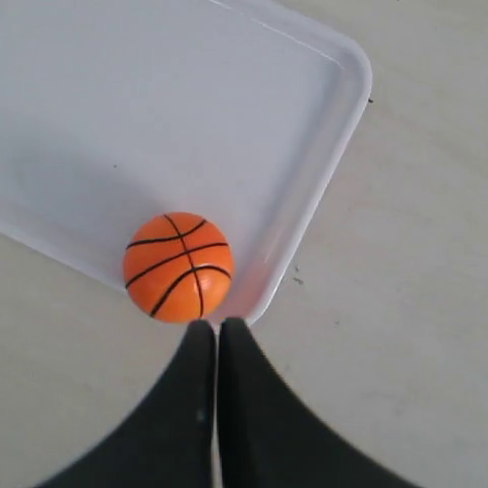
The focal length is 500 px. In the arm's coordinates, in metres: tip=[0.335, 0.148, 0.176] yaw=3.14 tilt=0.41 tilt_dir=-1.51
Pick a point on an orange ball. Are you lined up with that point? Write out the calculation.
Orange ball: at (177, 264)
Where the gripper would land: (219, 299)
Gap right in the picture ≈ -0.021 m
Gap up in the picture ≈ 0.018 m
Picture right, in the arm's axes = (cos(yaw), sin(yaw)) = (cos(3.14), sin(3.14)) = (-1.000, 0.002)
Picture up, in the arm's axes = (-sin(yaw), cos(yaw)) = (-0.002, -1.000)
Move = gap right * picture right + gap up * picture up = -0.021 * (-1.000, 0.002) + 0.018 * (-0.002, -1.000) = (0.021, -0.018) m
New position = tip + move = (0.335, 0.148) + (0.021, -0.018) = (0.356, 0.130) m
Distance to move = sqrt(0.021^2 + (-0.018)^2) = 0.028 m
Lined up (within 0.02 m)? 0.028 >= 0.02, so no
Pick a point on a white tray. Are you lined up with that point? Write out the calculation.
White tray: at (99, 122)
Where the gripper would land: (219, 299)
Gap right in the picture ≈ -0.078 m
Gap up in the picture ≈ 0.105 m
Picture right, in the arm's axes = (cos(yaw), sin(yaw)) = (cos(3.14), sin(3.14)) = (-1.000, 0.002)
Picture up, in the arm's axes = (-sin(yaw), cos(yaw)) = (-0.002, -1.000)
Move = gap right * picture right + gap up * picture up = -0.078 * (-1.000, 0.002) + 0.105 * (-0.002, -1.000) = (0.078, -0.105) m
New position = tip + move = (0.335, 0.148) + (0.078, -0.105) = (0.413, 0.043) m
Distance to move = sqrt(0.078^2 + (-0.105)^2) = 0.131 m
Lined up (within 0.02 m)? 0.131 >= 0.02, so no
